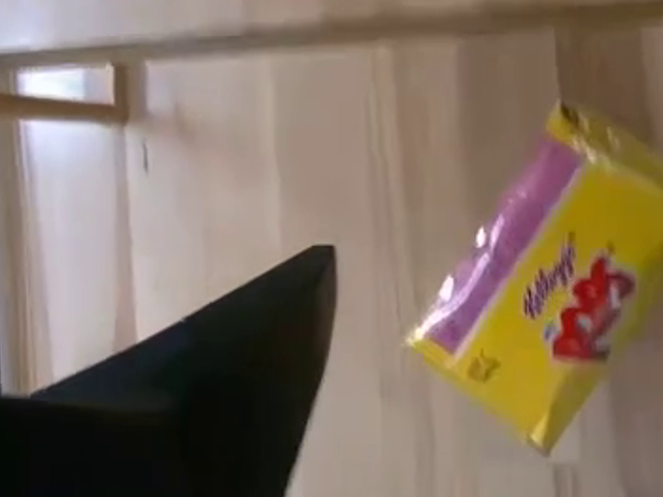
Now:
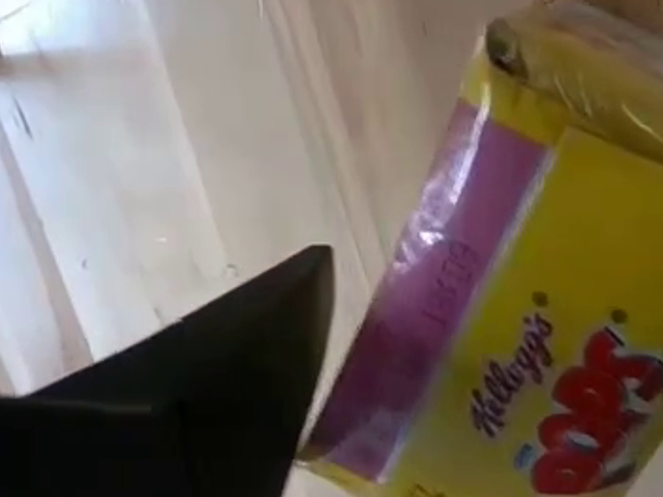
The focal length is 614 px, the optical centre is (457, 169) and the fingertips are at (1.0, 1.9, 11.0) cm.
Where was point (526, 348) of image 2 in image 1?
[561, 264]
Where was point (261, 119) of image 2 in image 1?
[340, 184]
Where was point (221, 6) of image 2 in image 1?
[332, 102]
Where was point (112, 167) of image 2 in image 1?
[208, 206]
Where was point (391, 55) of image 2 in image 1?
[448, 151]
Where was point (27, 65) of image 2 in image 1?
[164, 120]
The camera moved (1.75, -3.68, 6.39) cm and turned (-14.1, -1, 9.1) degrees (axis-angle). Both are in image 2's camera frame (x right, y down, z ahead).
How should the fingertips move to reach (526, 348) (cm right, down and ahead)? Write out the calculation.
In image 1: (561, 264)
Lens distortion: small
Without the rotation = (561, 264) rotated by (14.1, 1, -9.1) degrees = (573, 94)
Disparity in y = 94 - 348 = -254 px
Pixels from centre = 94 - 169 = -75 px
Depth = (focal length * move down - pixels from centre * move ahead) / disparity = (614 * (-3.68) - (-75) * 6.39) / (-254) = (-2259.52 - (-479.25)) / (-254) = -1780.27 / (-254) = 7.0 cm
Right of the camera = (x - centre x) * depth / focal length = (526 - 457) * 7.0 / 614 = 0.8 cm
Down from the camera = (y - centre y) * depth / focal length = (348 - 169) * 7.0 / 614 = 2.0 cm
From the fingertips = (right, down, depth) - fingertips = (0.8, 2.0, 7.0) - (1.0, 1.9, 11.0) = (-0.2, 0.1, -4.0) cm
Would the fingertips close on that exact spot? maybe
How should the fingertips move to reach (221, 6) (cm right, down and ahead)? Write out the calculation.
In image 1: (332, 102)
Lens distortion: small
Without the rotation = (332, 102) rotated by (14.1, 1, -9.1) degrees = (315, -36)
Disparity in x = 315 - 221 = 94 px
Pixels from centre = 315 - 457 = -142 px
Depth = (focal length * move right - pixels from centre * move ahead) / disparity = (614 * 1.75 - (-142) * 6.39) / 94 = (1074.5 - (-907.38)) / 94 = 1981.88 / 94 = 21.1 cm
Right of the camera = (x - centre x) * depth / focal length = (221 - 457) * 21.1 / 614 = -8.1 cm
Down from the camera = (y - centre y) * depth / focal length = (6 - 169) * 21.1 / 614 = -5.6 cm
From the fingertips = (right, down, depth) - fingertips = (-8.1, -5.6, 21.1) - (1.0, 1.9, 11.0) = (-9.1, -7.5, 10.1) cm
Would the fingertips close on that exact spot? no
